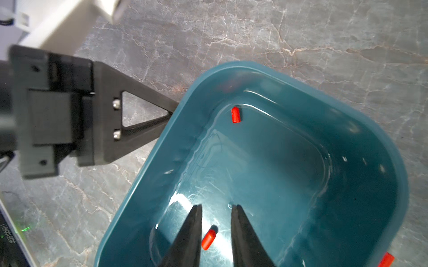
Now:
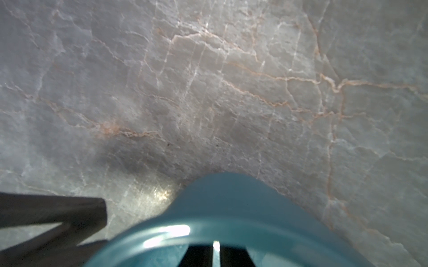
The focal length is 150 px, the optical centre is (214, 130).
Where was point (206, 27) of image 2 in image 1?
[226, 36]
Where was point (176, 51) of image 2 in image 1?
[211, 49]
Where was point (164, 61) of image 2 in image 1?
[206, 54]
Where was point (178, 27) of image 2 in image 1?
[213, 38]
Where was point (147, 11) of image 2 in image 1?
[198, 34]
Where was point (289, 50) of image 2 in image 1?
[266, 40]
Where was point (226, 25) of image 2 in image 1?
[235, 34]
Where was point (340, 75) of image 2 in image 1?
[292, 47]
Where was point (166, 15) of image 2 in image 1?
[207, 34]
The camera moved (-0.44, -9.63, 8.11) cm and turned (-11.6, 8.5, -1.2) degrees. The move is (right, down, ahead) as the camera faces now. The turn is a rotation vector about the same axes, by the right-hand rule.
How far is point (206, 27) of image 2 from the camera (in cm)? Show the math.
Same point in image 1: (226, 36)
Lens distortion: small, but non-square pixels can throw off triangulation
Depth by eye ≈ 9.5 cm
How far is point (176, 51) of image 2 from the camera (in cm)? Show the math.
Same point in image 1: (211, 49)
Lens distortion: small, but non-square pixels can throw off triangulation
Depth by eye ≈ 9.8 cm
